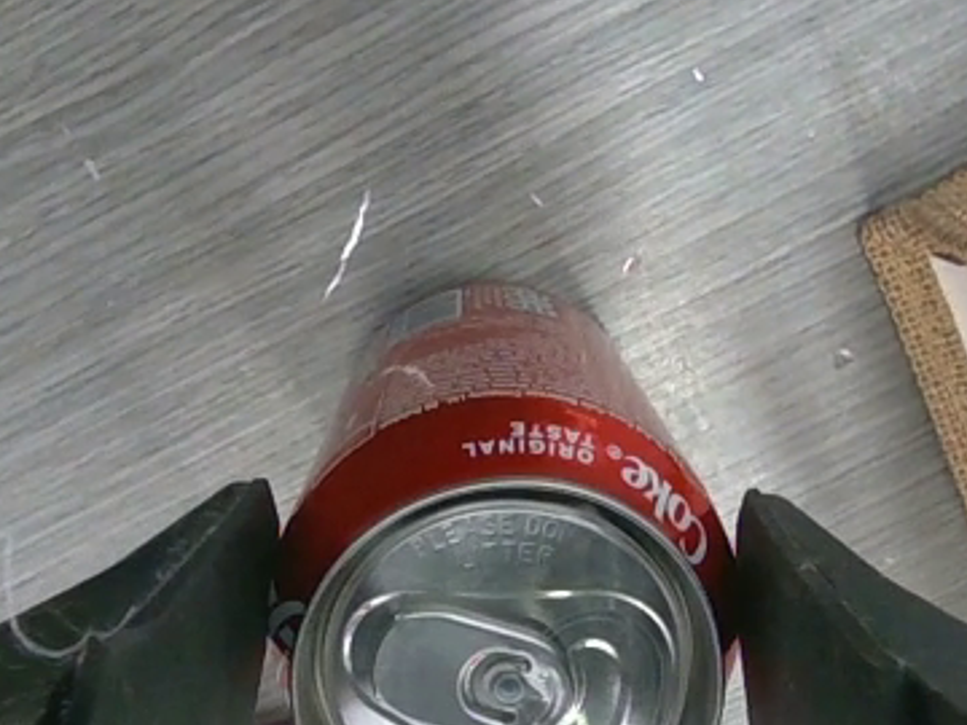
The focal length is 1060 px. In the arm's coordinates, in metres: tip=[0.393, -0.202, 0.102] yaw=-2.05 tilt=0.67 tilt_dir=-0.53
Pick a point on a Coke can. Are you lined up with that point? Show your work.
Coke can: pixel (498, 616)
Going straight down, the gripper lands at: (497, 510)
Gap right in the image ~ -0.001 m
Gap up in the image ~ -0.004 m
Image right, in the arm's axes = (cos(yaw), sin(yaw)) = (cos(-2.05), sin(-2.05)) = (-0.461, -0.887)
Image up, in the arm's axes = (-sin(yaw), cos(yaw)) = (0.887, -0.461)
Move = gap right * image right + gap up * image up = -0.001 * (-0.461, -0.887) + (-0.004) * (0.887, -0.461) = (-0.003, 0.003) m
Target = tip + move = (0.393, -0.202) + (-0.003, 0.003) = (0.390, -0.199) m
Length of the move = sqrt((-0.003)**2 + 0.003**2) = 0.004 m
Lined up (within 0.02 m)? 0.004 < 0.02, so yes
